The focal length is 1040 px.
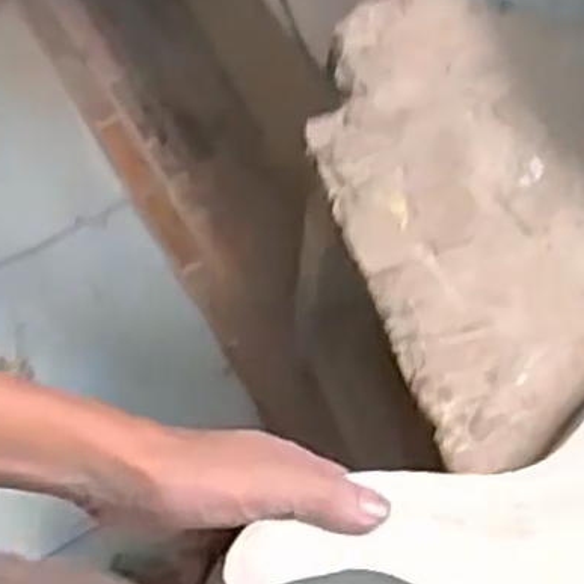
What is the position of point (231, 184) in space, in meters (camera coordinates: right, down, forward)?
(-0.084, -0.150, 1.477)

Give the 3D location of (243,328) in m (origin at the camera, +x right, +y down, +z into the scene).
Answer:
(-0.066, 0.051, 1.440)

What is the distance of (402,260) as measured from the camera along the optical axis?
0.700 meters

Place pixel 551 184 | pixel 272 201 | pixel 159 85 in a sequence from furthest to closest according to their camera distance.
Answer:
pixel 159 85 → pixel 272 201 → pixel 551 184

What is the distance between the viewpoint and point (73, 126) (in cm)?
154.1

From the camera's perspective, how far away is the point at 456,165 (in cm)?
71.4

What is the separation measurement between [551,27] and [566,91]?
49mm

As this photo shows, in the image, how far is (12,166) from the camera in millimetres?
1555

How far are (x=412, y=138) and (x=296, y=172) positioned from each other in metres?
0.712

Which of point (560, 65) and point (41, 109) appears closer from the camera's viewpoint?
point (560, 65)

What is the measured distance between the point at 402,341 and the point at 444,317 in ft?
0.107

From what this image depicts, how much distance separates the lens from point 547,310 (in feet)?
2.274

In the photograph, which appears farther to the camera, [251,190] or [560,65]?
[251,190]

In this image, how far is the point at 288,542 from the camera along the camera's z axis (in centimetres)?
46.6

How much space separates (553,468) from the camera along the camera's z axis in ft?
1.758

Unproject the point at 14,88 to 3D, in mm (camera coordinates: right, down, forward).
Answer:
(-407, -299, 1570)

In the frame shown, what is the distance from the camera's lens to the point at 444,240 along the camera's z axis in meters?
0.700

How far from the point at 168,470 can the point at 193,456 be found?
13mm

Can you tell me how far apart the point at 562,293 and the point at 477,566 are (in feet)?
0.852

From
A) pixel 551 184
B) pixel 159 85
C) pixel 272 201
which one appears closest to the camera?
pixel 551 184

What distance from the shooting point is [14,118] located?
1.563 metres

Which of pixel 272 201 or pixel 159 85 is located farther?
pixel 159 85

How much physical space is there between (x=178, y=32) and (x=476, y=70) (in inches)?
42.10
